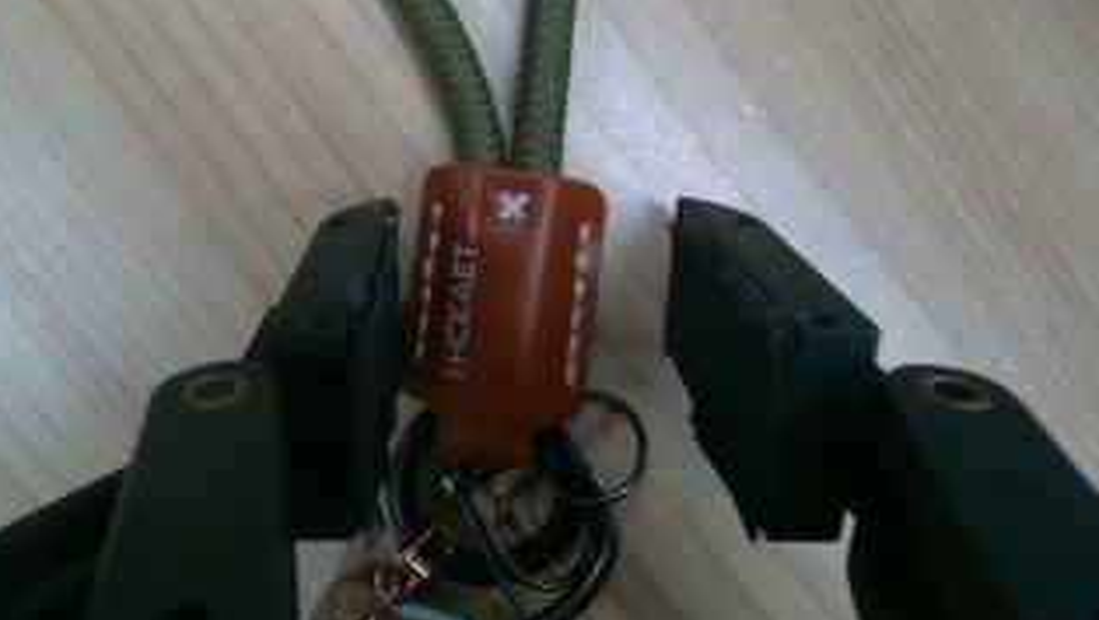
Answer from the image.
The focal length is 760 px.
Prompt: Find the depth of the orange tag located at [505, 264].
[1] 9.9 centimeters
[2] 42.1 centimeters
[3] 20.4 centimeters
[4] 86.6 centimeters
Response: 1

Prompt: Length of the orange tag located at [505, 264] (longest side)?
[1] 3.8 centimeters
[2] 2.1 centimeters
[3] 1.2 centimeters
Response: 1

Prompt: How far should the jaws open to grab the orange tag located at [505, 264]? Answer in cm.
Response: 2.5 centimeters

